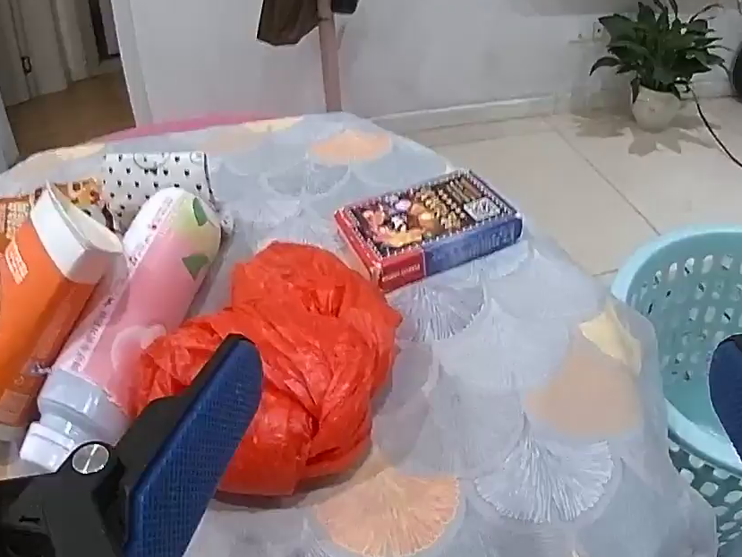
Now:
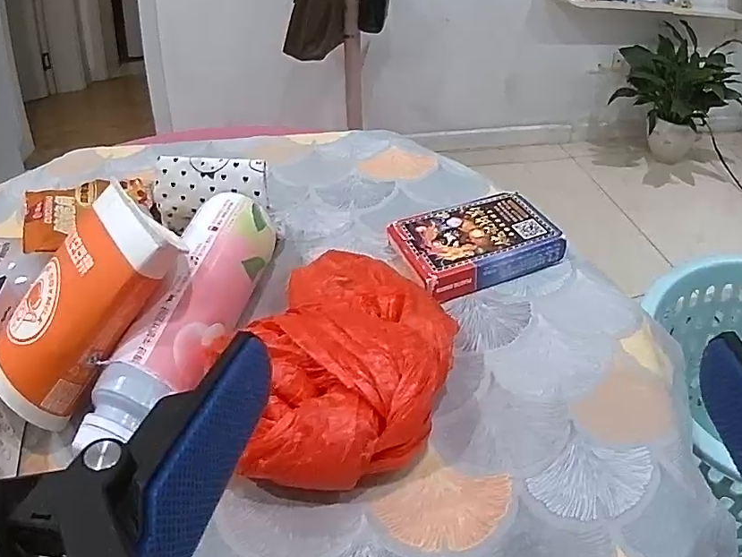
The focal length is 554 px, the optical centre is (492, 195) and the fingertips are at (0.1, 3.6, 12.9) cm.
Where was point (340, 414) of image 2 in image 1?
[271, 416]
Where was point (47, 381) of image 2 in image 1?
out of view
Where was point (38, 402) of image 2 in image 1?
out of view
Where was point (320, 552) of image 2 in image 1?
out of view
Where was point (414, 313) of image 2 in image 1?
[354, 306]
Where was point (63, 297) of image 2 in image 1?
[2, 307]
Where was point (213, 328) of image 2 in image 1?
[153, 329]
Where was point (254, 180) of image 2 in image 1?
[195, 174]
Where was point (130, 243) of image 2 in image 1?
[59, 249]
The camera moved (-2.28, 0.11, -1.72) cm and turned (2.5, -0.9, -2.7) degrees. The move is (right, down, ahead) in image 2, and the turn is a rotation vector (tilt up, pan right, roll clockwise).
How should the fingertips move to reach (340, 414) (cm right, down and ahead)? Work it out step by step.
In image 1: (271, 416)
Lens distortion: too large to triangulate
Estimated depth ≈ 18.7 cm
Right of the camera ≈ -5.6 cm
Down from the camera ≈ 8.1 cm
Offset = (right, down, depth) - fingertips = (-5.6, 8.1, 18.7) - (0.1, 3.6, 12.9) = (-5.7, 4.5, 5.8) cm
Between the fingers? no
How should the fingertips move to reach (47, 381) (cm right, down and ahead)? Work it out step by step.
In image 1: out of view, so can't triangulate
Estimated depth ≈ 16.7 cm
Right of the camera ≈ -18.8 cm
Down from the camera ≈ 7.9 cm
Offset = (right, down, depth) - fingertips = (-18.8, 7.9, 16.7) - (0.1, 3.6, 12.9) = (-18.9, 4.3, 3.8) cm
Between the fingers? no
